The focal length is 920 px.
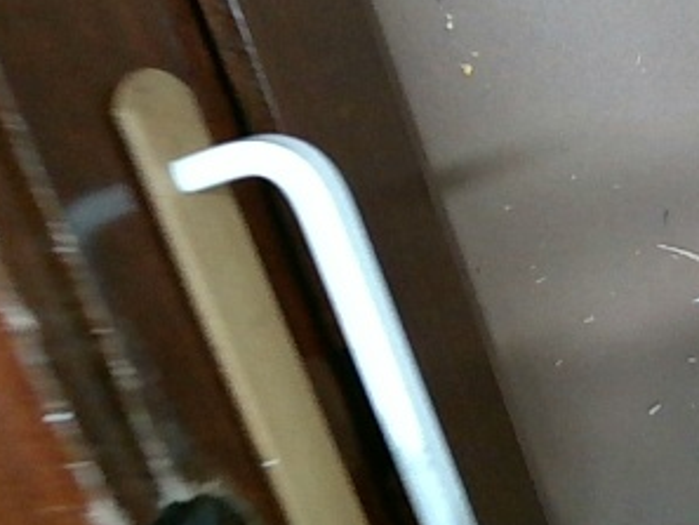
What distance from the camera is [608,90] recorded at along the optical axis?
0.319 m

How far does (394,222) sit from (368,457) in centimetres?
10.2

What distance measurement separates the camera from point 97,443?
0.553 ft

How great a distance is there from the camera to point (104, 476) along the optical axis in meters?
0.169

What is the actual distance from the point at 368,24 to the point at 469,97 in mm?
46

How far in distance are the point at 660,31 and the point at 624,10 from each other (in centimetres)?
1.5

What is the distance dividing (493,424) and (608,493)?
6.9 centimetres

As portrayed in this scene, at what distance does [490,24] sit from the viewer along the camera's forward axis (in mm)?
326

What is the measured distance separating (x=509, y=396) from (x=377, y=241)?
0.389ft

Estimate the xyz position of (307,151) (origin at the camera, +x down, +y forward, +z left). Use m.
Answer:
(-0.023, 0.193, 0.008)

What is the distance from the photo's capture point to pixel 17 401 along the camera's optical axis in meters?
0.166

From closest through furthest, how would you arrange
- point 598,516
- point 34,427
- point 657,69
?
1. point 34,427
2. point 657,69
3. point 598,516

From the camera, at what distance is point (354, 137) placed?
28.7 cm

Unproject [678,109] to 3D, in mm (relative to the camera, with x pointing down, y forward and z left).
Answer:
(-55, 312, -118)

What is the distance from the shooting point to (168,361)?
0.598 ft

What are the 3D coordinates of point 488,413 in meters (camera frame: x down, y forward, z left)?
(0.055, 0.333, -0.051)

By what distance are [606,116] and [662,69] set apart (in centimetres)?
2.6

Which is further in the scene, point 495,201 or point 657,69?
point 495,201

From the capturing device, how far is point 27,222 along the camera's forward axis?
0.545 feet

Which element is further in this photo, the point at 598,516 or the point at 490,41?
the point at 598,516

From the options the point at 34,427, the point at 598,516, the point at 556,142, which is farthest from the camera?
the point at 598,516

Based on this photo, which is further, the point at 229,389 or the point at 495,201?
the point at 495,201

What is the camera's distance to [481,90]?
33.5cm
